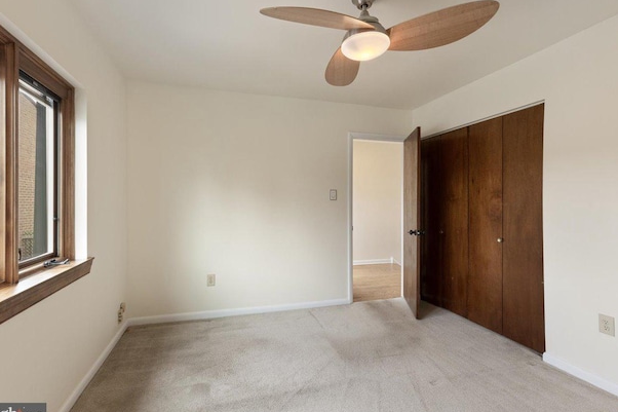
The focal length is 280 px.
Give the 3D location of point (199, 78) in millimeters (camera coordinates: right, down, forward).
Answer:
(-1033, -1199, 2594)

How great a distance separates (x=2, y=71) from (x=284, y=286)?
8.65 feet

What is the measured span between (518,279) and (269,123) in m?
2.76

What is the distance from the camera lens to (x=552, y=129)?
210 cm

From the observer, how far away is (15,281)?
123 cm

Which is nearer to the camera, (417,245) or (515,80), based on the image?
(515,80)

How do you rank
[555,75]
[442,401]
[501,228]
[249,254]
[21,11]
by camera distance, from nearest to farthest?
[21,11], [442,401], [555,75], [501,228], [249,254]

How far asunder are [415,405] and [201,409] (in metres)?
1.24

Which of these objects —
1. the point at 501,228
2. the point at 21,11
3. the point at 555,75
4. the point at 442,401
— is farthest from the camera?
the point at 501,228

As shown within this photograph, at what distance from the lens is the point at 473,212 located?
109 inches

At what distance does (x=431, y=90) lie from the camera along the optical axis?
296 centimetres

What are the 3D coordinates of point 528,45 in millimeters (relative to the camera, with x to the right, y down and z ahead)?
(1636, -1197, 2108)

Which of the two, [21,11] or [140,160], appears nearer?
[21,11]

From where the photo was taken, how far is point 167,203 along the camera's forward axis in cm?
274

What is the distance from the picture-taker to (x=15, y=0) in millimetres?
1174

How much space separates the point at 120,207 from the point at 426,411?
2.78 metres

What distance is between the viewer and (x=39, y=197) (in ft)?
5.16

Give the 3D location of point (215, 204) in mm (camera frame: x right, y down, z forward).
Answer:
(-978, -10, 2856)

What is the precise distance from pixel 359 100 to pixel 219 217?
2.04m

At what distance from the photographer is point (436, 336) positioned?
249cm

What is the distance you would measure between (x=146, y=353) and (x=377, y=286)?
2948 mm

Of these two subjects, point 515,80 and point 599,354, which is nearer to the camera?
point 599,354

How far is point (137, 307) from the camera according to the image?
105 inches
